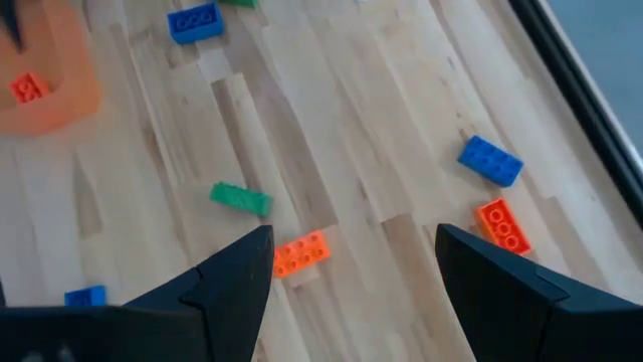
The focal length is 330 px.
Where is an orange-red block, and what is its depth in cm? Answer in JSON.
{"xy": [306, 250], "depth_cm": 36.7}
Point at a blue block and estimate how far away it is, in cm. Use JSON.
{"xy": [483, 157], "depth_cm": 38.0}
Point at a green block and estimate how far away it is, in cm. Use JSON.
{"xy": [235, 196], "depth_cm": 37.3}
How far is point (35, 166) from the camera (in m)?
0.414
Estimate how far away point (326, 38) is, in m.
0.434
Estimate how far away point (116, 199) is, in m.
0.404
